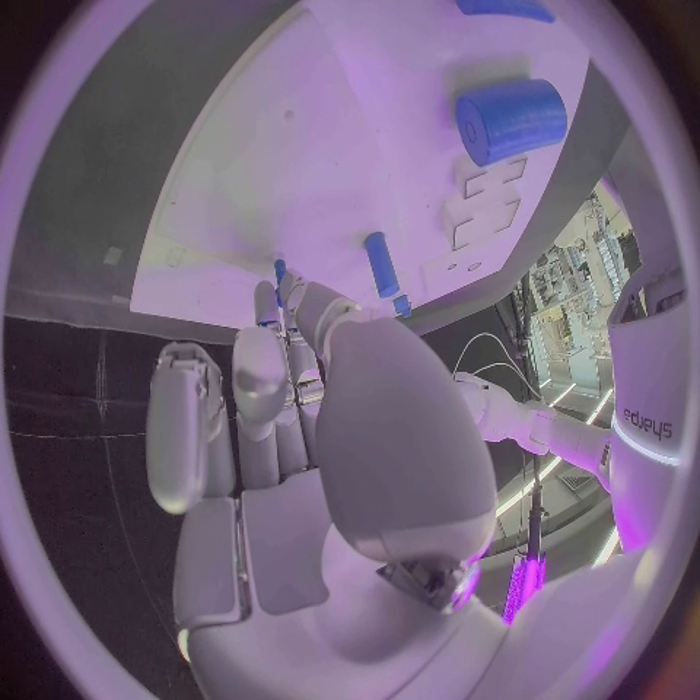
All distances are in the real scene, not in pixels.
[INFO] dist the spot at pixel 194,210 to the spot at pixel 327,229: 3.7 inches.
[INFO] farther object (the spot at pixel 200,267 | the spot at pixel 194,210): The spot at pixel 200,267.
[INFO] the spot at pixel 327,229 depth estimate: 5.5 inches.
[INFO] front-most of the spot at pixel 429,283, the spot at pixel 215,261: The spot at pixel 215,261.
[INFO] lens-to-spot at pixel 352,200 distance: 4.7 inches.
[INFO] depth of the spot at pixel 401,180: 4.4 inches.
